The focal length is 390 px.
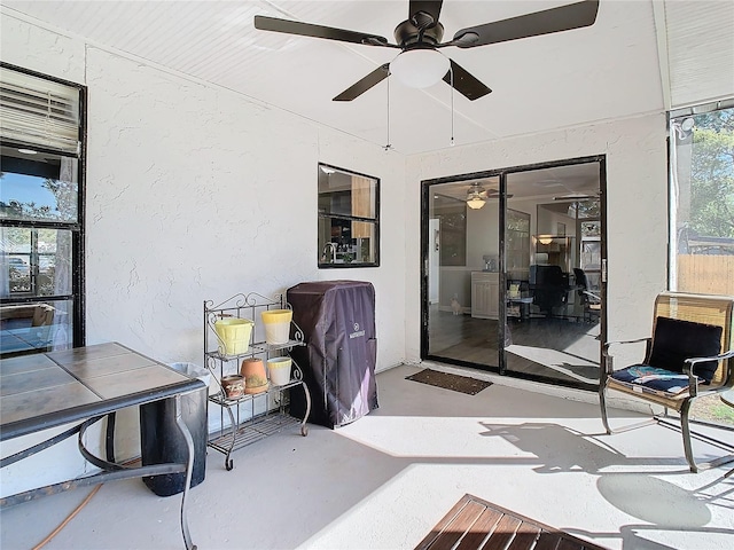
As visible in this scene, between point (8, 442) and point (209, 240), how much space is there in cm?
163

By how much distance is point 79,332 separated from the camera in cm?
236

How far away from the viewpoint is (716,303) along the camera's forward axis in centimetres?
288

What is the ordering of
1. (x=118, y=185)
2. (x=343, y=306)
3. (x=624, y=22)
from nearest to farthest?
(x=624, y=22), (x=118, y=185), (x=343, y=306)

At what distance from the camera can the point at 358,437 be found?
2.97m

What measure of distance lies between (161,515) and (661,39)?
3.86m

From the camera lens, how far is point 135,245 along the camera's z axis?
2.58 m

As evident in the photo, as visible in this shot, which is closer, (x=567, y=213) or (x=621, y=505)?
(x=621, y=505)

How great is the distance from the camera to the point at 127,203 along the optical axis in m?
2.54

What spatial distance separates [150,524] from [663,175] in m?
4.48

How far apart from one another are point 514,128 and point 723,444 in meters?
3.08

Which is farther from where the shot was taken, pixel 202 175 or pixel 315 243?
pixel 315 243

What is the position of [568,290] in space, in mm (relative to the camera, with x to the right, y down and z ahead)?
(2119, 163, 4086)

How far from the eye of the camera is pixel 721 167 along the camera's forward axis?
3.26 meters

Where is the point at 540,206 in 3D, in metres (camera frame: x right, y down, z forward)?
(1.89, -0.74, 4.23)

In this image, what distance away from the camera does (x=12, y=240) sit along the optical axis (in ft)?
7.11

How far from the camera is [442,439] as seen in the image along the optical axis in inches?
115

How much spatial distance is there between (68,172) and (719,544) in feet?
13.2

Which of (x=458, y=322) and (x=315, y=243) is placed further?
(x=458, y=322)

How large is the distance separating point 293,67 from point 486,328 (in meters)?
3.39

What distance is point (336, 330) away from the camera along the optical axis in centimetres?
311

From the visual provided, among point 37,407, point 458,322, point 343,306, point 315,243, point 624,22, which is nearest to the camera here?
point 37,407

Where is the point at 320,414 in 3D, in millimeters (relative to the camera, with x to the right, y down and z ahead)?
(-379, 1136, 3164)
